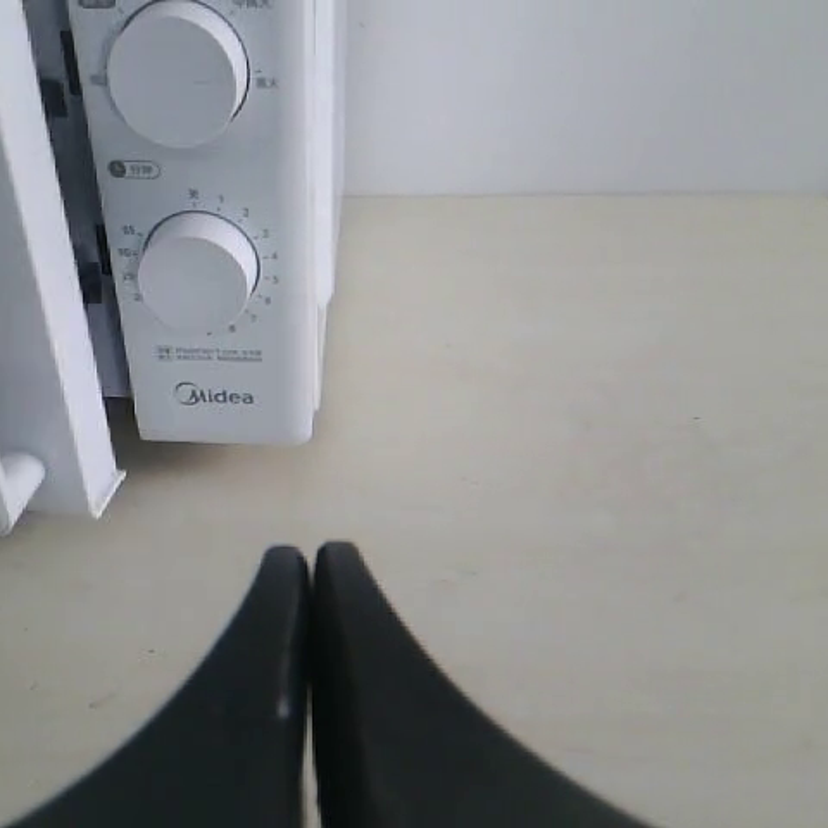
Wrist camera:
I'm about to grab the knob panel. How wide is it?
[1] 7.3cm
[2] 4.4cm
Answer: [2]
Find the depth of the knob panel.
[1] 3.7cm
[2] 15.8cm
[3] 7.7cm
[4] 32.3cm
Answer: [4]
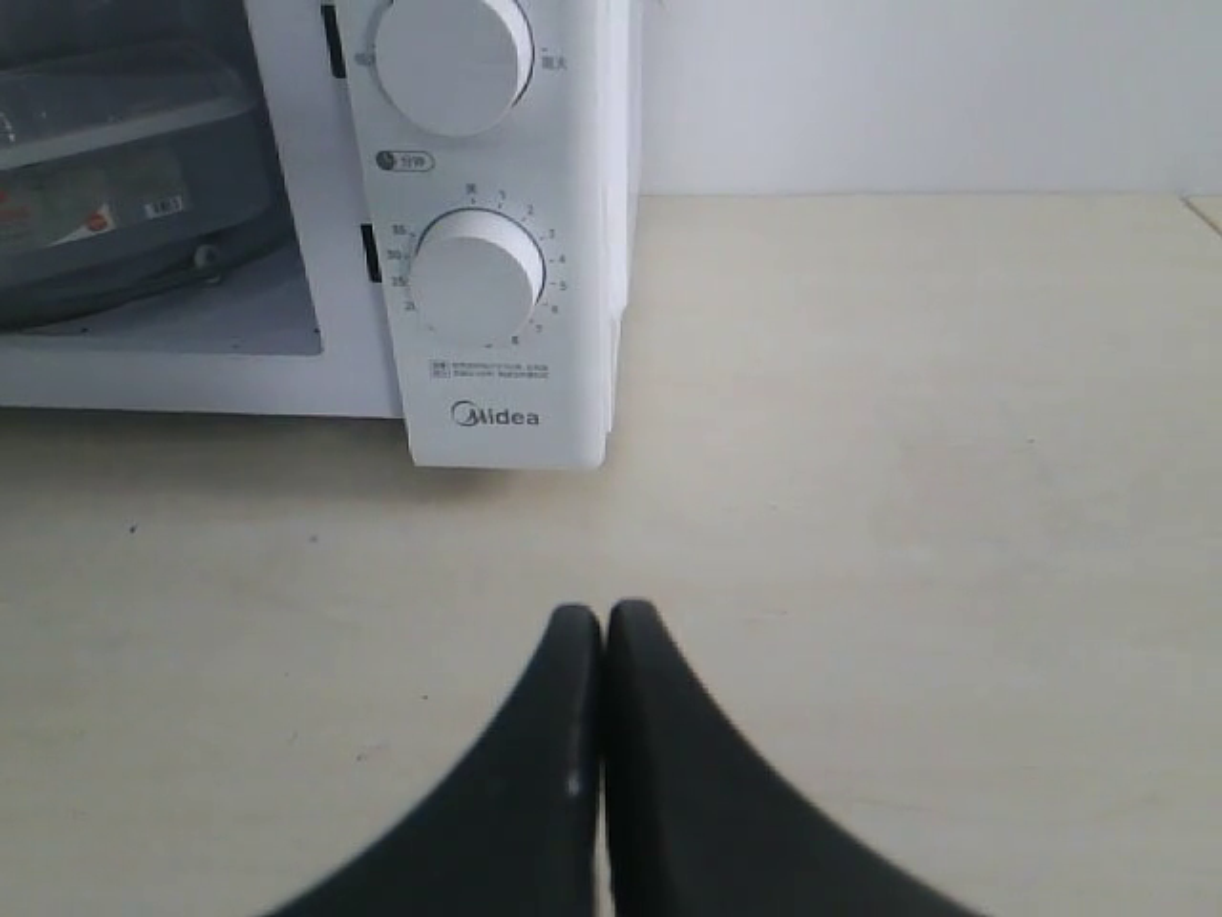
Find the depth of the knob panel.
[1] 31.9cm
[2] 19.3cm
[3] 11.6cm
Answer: [1]
